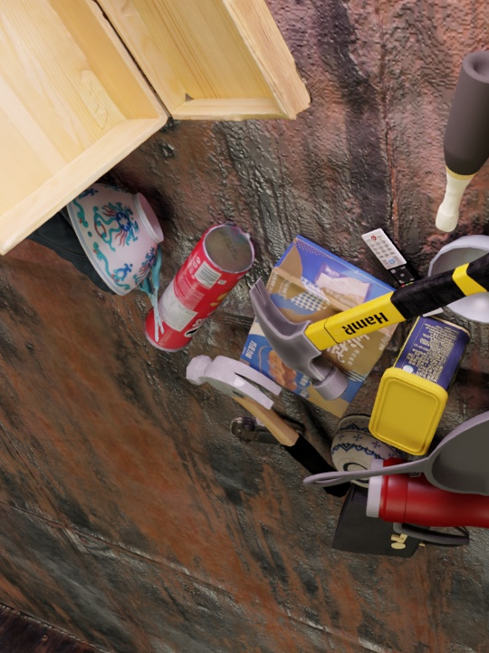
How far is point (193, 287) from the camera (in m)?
1.028
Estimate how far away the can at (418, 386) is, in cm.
97.2
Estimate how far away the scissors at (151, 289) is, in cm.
107.8
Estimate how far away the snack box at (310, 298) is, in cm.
101.4
